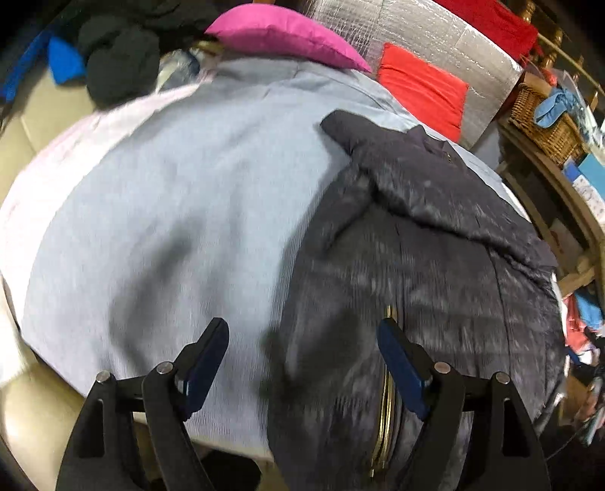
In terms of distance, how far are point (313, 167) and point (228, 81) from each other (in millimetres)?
409

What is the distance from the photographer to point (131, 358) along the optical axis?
112mm

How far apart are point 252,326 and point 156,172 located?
18.1 cm

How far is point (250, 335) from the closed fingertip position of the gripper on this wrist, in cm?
3.7

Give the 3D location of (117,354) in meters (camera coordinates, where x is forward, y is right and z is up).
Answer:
(0.109, -0.123, -0.063)

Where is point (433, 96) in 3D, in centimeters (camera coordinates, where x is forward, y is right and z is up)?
(62.2, 50.9, 63.4)

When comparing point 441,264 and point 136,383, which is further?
point 441,264

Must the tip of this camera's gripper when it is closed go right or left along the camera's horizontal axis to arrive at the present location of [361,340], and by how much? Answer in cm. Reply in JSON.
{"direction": "right", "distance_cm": 3.8}

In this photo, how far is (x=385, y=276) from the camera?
0.166m

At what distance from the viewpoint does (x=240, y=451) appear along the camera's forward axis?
0.345ft

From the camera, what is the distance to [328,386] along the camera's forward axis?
12.4 centimetres

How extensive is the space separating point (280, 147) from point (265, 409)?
26.2cm

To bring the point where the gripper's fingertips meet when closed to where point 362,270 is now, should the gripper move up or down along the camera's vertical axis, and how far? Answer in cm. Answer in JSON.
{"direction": "up", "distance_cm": 2.7}

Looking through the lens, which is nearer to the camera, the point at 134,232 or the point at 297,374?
the point at 297,374

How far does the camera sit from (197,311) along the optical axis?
0.139 m

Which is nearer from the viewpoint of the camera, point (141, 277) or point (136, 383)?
point (136, 383)

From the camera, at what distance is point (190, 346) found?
8.2 cm

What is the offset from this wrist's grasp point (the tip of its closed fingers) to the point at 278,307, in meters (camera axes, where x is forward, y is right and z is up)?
(0.024, -0.016, 0.003)

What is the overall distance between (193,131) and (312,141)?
0.161m

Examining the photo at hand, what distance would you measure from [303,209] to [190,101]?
1.150 feet

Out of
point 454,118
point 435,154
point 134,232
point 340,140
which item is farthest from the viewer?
point 454,118

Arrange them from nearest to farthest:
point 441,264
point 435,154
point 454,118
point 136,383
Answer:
point 136,383, point 441,264, point 435,154, point 454,118

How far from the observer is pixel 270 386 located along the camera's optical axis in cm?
12.7

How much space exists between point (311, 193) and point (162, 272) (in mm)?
149

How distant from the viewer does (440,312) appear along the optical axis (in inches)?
6.55

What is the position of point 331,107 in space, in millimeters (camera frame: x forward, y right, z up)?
(411, 63, 323)

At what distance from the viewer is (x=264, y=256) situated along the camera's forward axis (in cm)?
16.9
